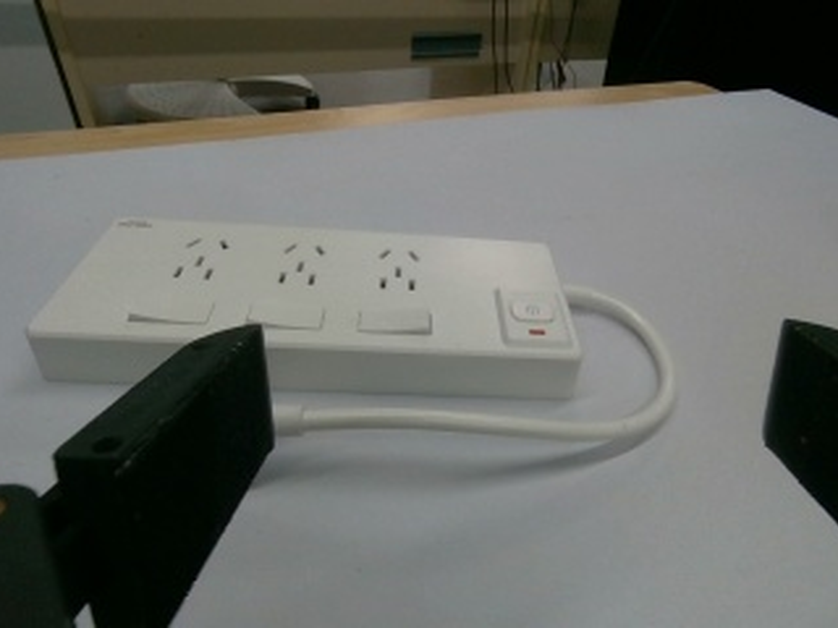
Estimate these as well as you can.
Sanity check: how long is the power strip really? 211 mm.
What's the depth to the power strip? 235 mm.
